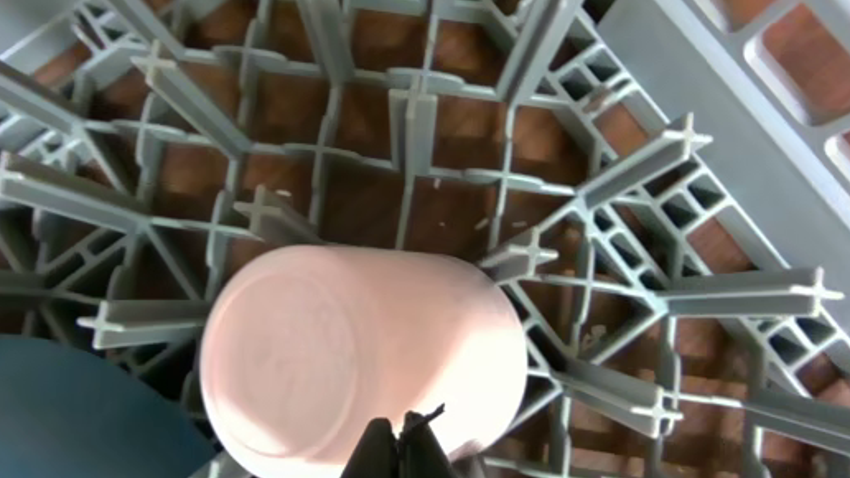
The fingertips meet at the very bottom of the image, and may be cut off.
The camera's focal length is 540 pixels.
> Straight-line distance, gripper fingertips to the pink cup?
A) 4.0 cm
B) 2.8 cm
B)
